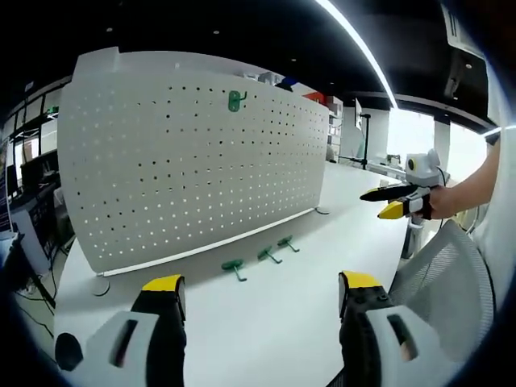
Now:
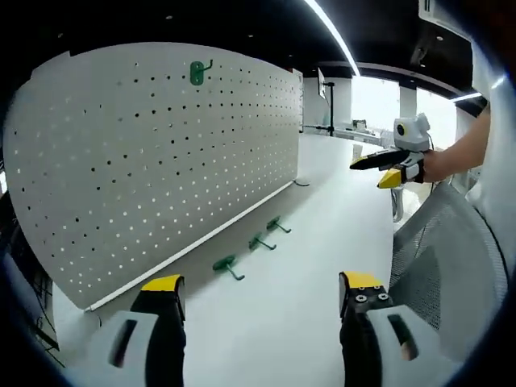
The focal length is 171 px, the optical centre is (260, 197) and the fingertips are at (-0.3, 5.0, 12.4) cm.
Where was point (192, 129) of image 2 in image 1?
[226, 148]
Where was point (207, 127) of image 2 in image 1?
[239, 148]
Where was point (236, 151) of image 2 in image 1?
[262, 173]
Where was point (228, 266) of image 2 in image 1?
[235, 268]
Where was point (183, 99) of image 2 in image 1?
[221, 122]
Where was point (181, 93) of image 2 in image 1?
[220, 117]
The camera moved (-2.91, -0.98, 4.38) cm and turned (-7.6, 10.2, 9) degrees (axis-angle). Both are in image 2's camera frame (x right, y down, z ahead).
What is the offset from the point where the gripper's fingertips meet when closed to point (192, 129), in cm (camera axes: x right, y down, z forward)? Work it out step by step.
Same point in image 1: (226, 148)
Lens distortion: too large to triangulate
Depth ≈ 24.4 cm
Right of the camera ≈ -10.9 cm
Down from the camera ≈ -10.9 cm
From the fingertips = (right, down, depth) − fingertips = (-10.9, -10.9, 24.4) − (-0.3, 5.0, 12.4) = (-10.6, -15.9, 12.0) cm
Would closing now pinch that exact spot? no
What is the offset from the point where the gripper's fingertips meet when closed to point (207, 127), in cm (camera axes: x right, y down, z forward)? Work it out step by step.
Same point in image 1: (239, 148)
Lens distortion: too large to triangulate
Depth ≈ 26.7 cm
Right of the camera ≈ -9.0 cm
Down from the camera ≈ -11.9 cm
From the fingertips = (right, down, depth) − fingertips = (-9.0, -11.9, 26.7) − (-0.3, 5.0, 12.4) = (-8.7, -16.9, 14.3) cm
Would closing now pinch that exact spot? no
